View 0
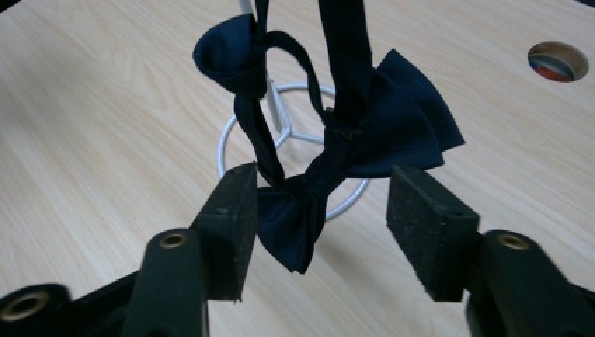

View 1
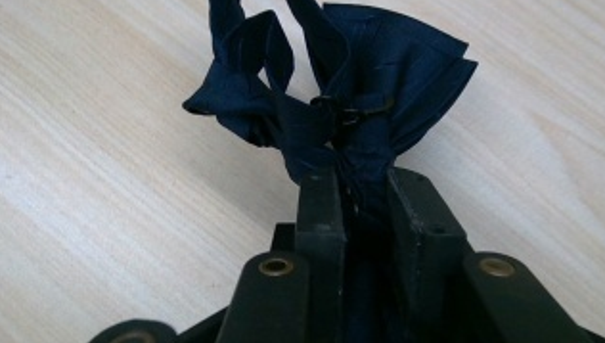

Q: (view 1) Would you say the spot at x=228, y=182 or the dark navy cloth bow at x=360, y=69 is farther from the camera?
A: The spot at x=228, y=182.
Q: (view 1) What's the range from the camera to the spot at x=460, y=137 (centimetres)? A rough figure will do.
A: 16 cm.
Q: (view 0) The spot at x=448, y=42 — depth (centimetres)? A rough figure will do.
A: 30 cm.
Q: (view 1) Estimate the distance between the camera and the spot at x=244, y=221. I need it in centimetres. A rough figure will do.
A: 16 cm.
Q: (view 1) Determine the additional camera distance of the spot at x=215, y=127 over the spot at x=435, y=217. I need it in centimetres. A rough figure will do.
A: 8 cm.
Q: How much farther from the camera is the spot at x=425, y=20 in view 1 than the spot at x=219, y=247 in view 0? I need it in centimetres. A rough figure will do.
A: 10 cm.
